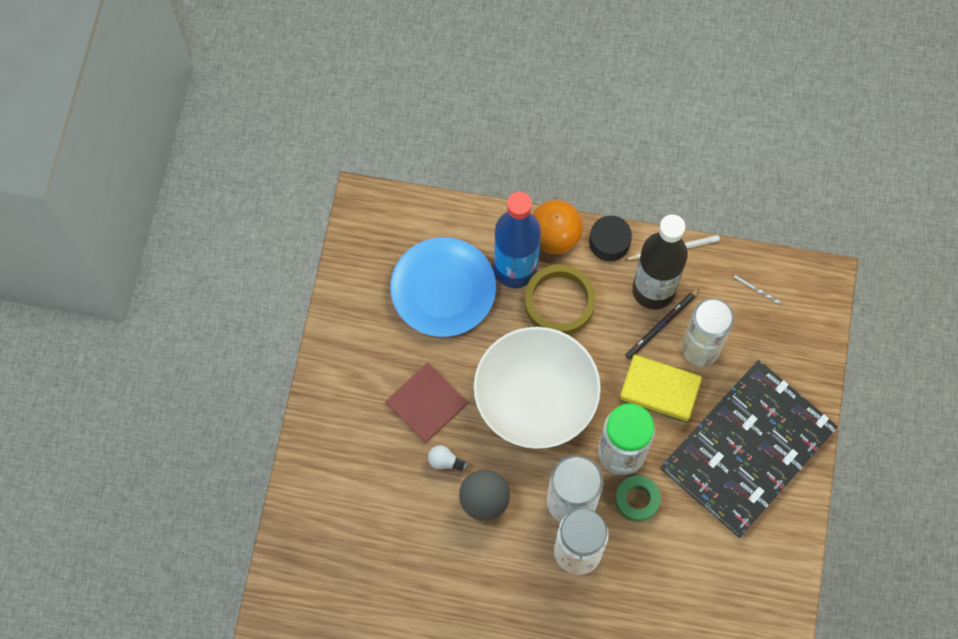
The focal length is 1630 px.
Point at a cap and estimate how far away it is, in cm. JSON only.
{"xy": [610, 238], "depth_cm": 224.0}
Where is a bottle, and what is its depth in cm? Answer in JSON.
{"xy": [516, 242], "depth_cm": 210.4}
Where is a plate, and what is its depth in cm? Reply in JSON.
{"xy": [443, 286], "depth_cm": 224.5}
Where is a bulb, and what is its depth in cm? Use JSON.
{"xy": [445, 459], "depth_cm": 214.2}
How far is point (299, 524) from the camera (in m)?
2.143
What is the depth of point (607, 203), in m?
3.216
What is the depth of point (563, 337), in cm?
217.4
